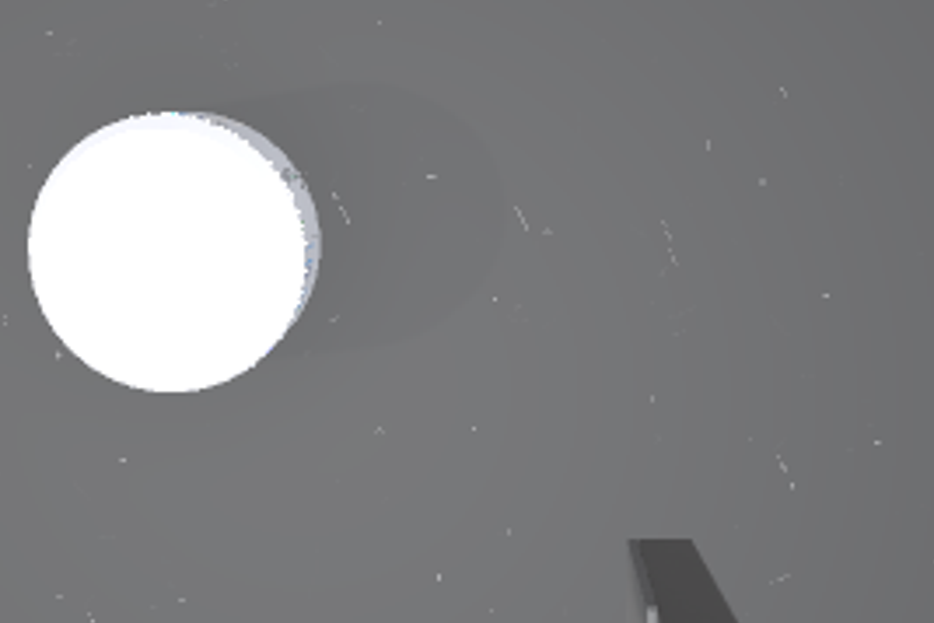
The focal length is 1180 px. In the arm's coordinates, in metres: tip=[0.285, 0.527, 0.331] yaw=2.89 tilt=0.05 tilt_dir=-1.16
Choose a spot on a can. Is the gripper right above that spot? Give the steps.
Can: at (173, 250)
Where the gripper would land: (441, 244)
Error right in the image ≈ -0.078 m
Error up in the image ≈ 0.004 m
Image right, in the arm's axes = (cos(yaw), sin(yaw)) = (cos(2.89), sin(2.89)) = (-0.969, 0.249)
Image up, in the arm's axes = (-sin(yaw), cos(yaw)) = (-0.249, -0.969)
Move = error right * image right + error up * image up = -0.078 * (-0.969, 0.249) + 0.004 * (-0.249, -0.969) = (0.075, -0.023) m
Goal = tip + move = (0.285, 0.527) + (0.075, -0.023) = (0.360, 0.504) m
Distance to move = sqrt(0.075^2 + (-0.023)^2) = 0.078 m
Lined up (within 0.02 m)? 0.078 >= 0.02, so no
